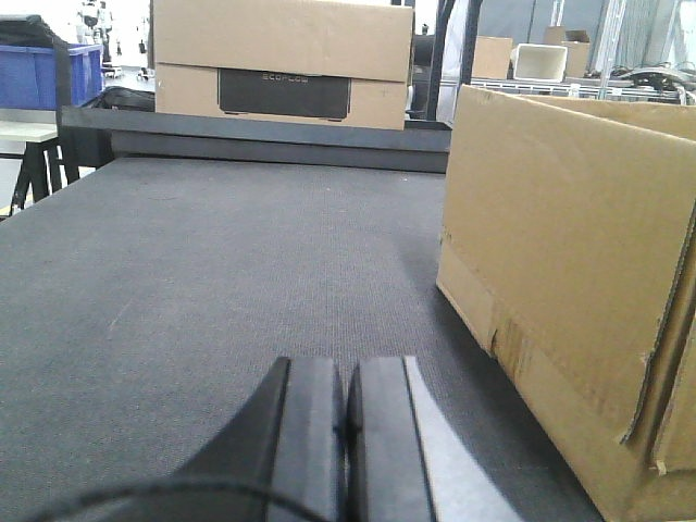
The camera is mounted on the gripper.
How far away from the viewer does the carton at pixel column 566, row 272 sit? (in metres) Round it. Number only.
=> 0.32
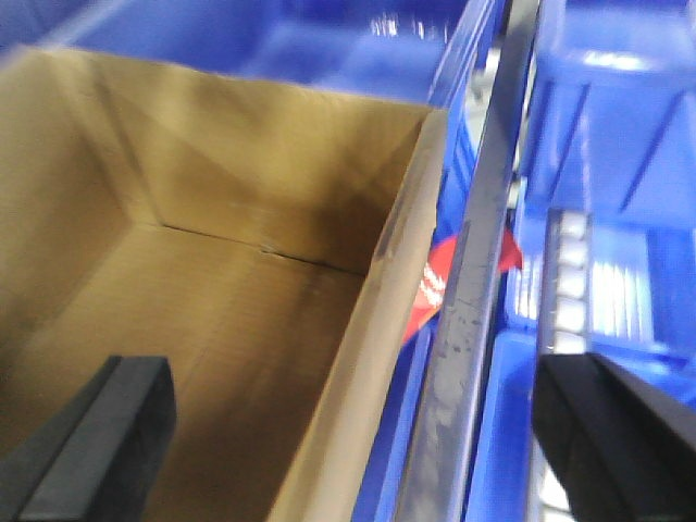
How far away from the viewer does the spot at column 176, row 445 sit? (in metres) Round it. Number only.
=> 0.40
